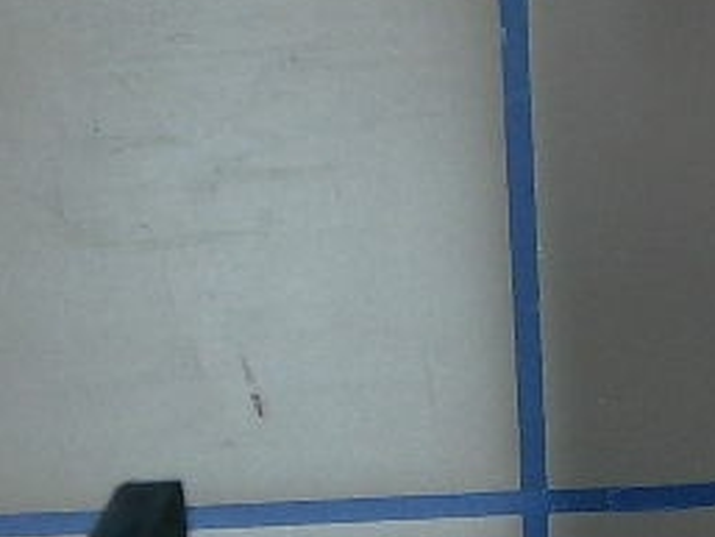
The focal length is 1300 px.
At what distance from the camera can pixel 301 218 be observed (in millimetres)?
474

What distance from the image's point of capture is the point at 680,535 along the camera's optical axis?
0.494 metres

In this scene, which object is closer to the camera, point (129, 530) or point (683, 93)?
point (129, 530)

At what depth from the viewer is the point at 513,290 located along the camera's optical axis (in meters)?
0.473

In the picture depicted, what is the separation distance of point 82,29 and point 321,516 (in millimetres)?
201

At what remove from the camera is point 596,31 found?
44.3 cm

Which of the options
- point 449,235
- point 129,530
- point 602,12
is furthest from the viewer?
point 449,235

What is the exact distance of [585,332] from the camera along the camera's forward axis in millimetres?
475

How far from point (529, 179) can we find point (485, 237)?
27 millimetres

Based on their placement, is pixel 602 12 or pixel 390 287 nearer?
pixel 602 12

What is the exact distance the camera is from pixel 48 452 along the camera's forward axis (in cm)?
51.0

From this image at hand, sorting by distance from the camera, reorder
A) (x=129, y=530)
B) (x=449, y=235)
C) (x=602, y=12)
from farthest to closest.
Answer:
(x=449, y=235) → (x=602, y=12) → (x=129, y=530)

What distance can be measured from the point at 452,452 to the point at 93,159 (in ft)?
0.557

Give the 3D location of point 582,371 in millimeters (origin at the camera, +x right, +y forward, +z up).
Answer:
(83, 479, -38)

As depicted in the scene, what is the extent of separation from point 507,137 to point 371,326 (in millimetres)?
87

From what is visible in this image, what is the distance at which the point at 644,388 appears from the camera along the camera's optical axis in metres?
0.479

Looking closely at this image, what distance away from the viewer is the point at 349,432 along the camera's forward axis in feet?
1.627

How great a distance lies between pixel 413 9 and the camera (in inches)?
17.64

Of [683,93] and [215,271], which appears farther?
[215,271]

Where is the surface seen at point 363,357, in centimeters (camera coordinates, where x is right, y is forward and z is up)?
(0.2, 48.7, -3.3)

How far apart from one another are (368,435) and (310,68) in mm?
140

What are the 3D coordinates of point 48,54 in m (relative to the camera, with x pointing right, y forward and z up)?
(-0.108, 0.466, 0.076)

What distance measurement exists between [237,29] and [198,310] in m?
0.105
